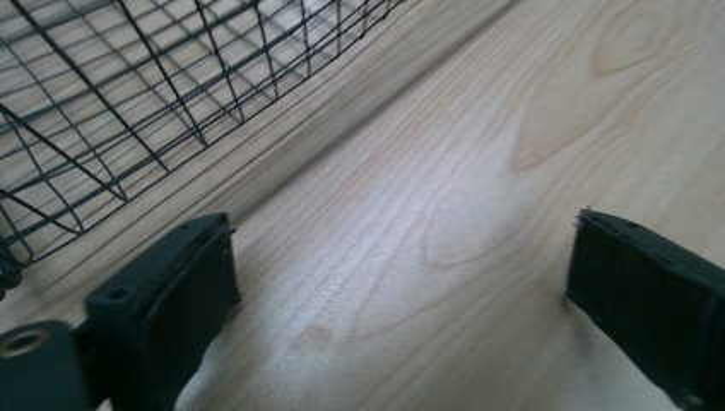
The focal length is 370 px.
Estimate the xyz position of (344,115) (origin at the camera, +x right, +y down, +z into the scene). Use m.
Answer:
(-0.006, -0.030, 0.125)

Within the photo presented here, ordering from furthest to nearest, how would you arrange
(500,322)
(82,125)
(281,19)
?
(281,19)
(82,125)
(500,322)

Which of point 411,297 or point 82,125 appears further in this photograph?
point 82,125

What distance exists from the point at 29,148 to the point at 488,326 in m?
0.147

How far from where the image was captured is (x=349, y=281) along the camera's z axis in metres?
0.100

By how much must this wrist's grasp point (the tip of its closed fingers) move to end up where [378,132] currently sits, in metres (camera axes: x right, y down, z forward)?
(-0.004, -0.032, 0.009)

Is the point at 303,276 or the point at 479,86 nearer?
the point at 303,276

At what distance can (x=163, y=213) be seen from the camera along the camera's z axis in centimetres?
10.8

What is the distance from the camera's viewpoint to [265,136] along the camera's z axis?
12.1cm

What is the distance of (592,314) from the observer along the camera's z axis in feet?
0.265

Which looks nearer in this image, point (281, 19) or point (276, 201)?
point (276, 201)

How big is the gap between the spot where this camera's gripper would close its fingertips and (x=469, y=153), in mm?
36

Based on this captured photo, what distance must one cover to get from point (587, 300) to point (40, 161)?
0.516 ft

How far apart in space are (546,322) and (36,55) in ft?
0.626

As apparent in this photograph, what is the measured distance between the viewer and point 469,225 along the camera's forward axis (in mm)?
109

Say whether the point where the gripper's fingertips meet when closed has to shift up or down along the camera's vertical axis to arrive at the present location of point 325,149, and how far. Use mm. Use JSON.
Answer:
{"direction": "up", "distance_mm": 25}

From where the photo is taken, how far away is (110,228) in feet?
0.344

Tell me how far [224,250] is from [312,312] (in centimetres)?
3.0

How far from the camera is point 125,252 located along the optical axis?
0.336 feet

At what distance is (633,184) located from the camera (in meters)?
0.116

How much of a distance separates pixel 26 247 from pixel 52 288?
0.045ft

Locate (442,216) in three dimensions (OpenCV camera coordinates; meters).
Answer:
(0.023, 0.003, 0.110)

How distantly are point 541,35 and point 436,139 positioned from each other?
69 millimetres

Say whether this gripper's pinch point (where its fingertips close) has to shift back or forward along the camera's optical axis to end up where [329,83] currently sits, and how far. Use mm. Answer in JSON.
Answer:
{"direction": "forward", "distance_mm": 18}

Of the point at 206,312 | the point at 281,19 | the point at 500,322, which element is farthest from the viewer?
the point at 281,19

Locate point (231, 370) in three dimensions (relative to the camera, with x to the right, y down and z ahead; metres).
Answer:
(-0.032, 0.040, 0.089)

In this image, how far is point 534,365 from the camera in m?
0.092
